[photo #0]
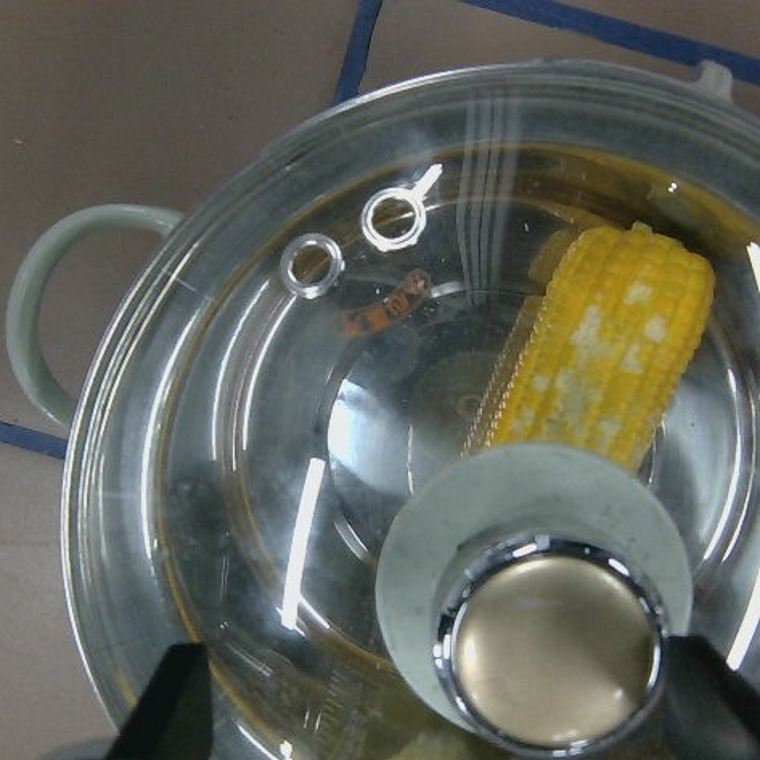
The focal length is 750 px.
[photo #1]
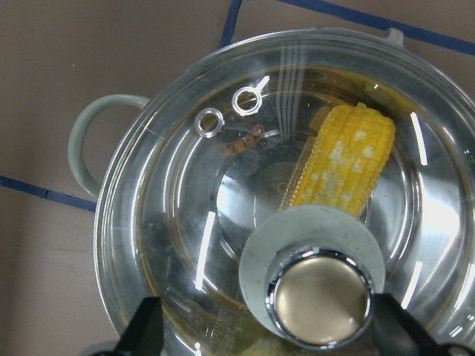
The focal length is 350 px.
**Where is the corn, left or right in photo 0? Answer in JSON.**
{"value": "right"}

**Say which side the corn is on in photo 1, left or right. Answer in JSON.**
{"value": "right"}

